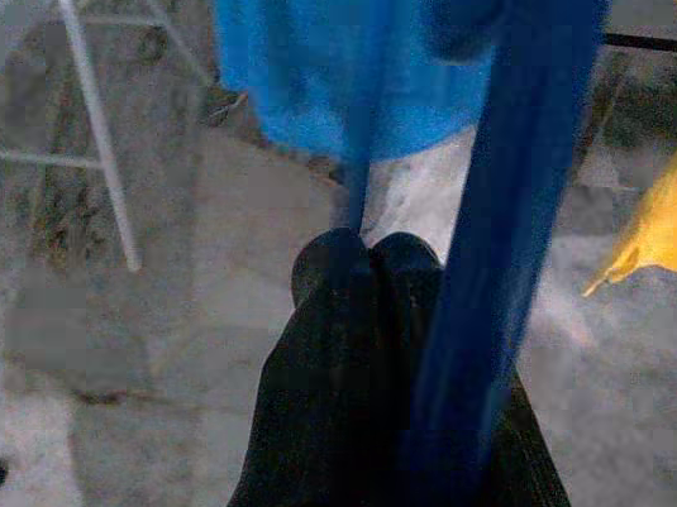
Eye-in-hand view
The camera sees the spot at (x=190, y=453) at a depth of 705 mm.
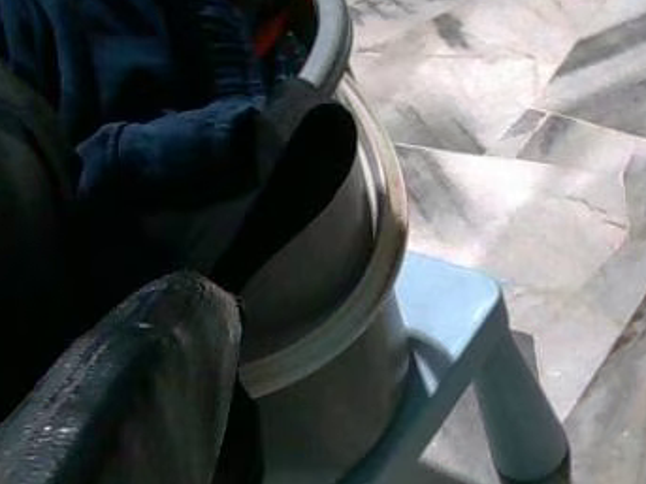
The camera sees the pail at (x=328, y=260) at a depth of 398 mm.
